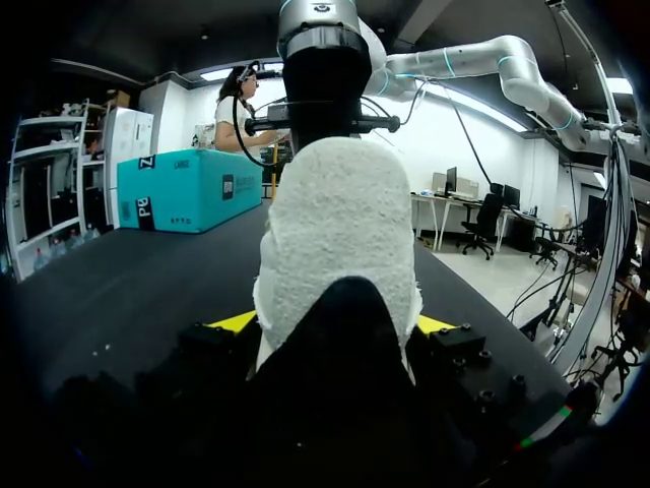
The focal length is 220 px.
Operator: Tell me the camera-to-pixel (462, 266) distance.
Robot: 7.3 ft.
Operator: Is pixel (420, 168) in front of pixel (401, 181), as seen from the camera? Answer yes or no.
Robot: No.
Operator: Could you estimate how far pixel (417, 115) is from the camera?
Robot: 9.1 ft.
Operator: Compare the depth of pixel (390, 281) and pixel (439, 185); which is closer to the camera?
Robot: Pixel (390, 281).
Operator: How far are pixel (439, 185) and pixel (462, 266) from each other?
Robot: 4.7 ft.
